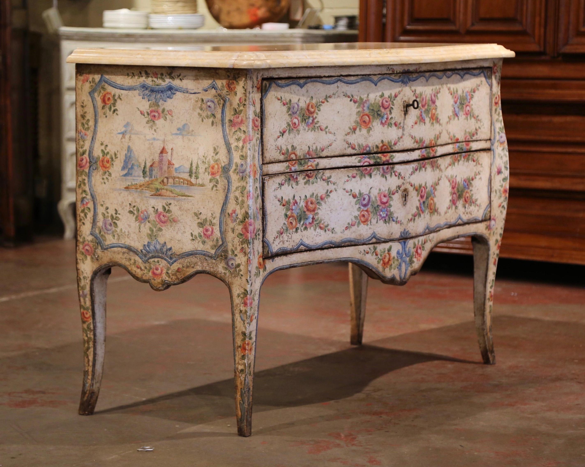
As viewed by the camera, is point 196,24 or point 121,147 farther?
point 196,24

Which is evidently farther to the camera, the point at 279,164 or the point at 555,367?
the point at 555,367

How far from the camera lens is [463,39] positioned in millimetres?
6703

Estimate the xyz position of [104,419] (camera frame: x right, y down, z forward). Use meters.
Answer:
(-0.48, 0.48, 4.08)

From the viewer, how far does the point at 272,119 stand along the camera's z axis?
3.63m

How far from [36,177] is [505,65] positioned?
357cm

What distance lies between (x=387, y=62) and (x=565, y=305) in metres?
2.58

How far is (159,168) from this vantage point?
3.73 metres

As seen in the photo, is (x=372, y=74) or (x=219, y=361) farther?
(x=219, y=361)

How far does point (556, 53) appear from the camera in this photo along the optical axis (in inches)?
256

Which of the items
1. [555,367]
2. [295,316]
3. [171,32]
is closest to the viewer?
[555,367]

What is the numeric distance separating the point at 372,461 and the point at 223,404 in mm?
752

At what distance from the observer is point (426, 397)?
4.39 metres

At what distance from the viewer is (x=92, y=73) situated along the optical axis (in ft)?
12.6

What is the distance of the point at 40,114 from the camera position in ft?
30.6

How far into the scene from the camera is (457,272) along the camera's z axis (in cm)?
723

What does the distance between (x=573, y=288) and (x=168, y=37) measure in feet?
8.23

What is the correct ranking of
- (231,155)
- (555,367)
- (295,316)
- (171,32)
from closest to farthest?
(231,155)
(555,367)
(295,316)
(171,32)

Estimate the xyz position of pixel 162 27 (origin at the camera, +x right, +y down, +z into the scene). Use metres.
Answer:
(-0.66, -1.05, 8.14)

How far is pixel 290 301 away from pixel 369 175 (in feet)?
7.67

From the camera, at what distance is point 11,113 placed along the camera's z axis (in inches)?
319

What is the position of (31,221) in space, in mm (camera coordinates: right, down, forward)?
(-1372, -64, 8385)

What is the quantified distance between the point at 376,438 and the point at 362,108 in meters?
0.81
